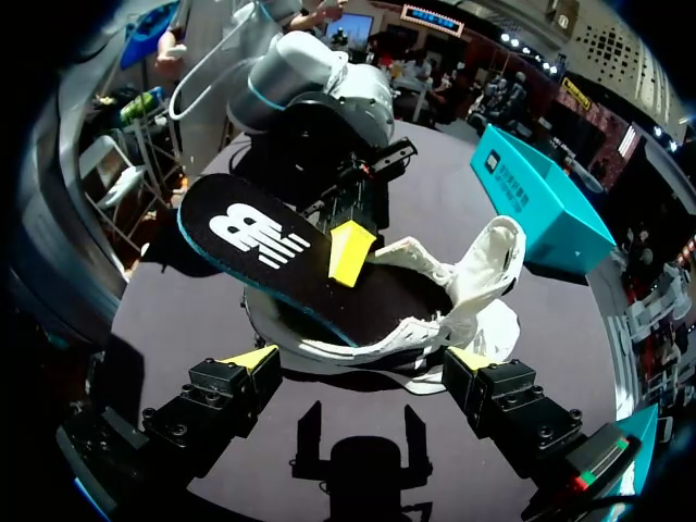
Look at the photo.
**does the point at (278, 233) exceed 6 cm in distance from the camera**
Yes.

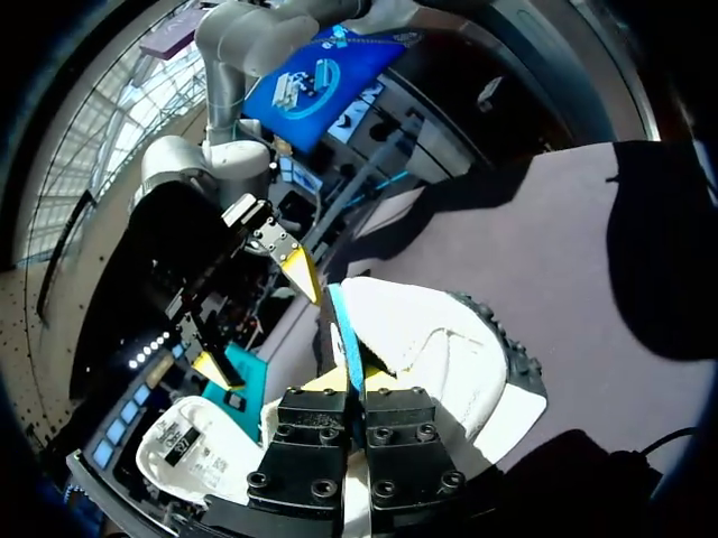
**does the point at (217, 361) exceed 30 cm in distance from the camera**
No.

